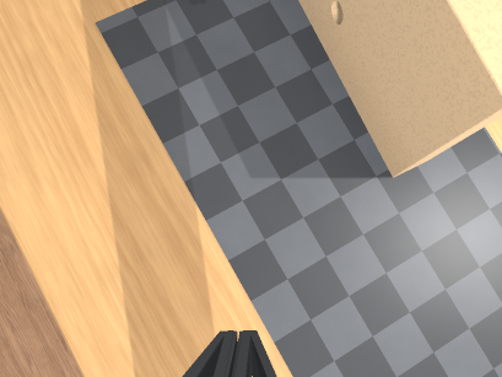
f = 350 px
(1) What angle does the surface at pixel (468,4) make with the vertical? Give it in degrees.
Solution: 90
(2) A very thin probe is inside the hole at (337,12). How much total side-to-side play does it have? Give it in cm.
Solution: 1.3
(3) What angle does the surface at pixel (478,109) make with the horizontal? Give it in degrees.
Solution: 90
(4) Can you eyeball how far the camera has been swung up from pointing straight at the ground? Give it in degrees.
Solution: 13
